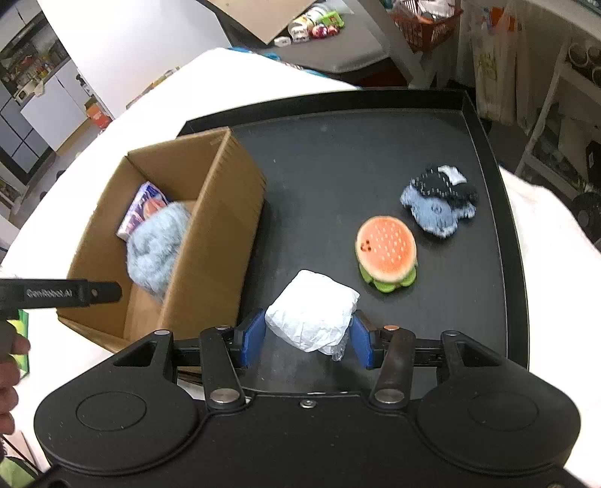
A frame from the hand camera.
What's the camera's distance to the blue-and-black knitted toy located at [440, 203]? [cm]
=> 22.8 cm
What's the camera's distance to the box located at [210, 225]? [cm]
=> 19.5 cm
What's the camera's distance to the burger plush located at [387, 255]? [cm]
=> 20.8 cm
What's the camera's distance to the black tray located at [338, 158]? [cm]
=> 30.2 cm
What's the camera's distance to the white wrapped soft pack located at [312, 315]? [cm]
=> 12.1 cm
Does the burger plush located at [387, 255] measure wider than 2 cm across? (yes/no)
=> Yes
